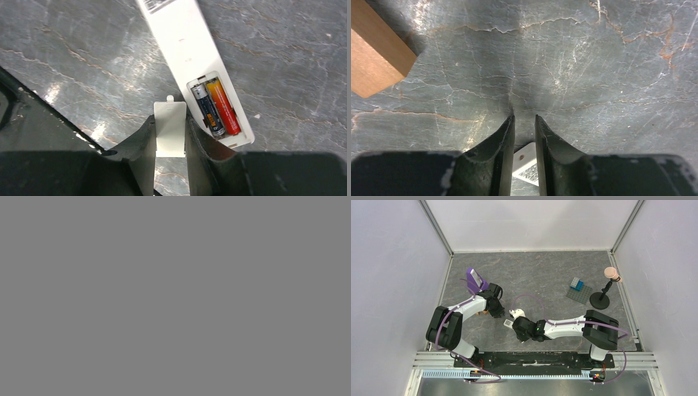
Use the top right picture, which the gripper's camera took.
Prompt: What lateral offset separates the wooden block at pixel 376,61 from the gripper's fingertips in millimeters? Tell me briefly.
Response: Just about 65mm left.

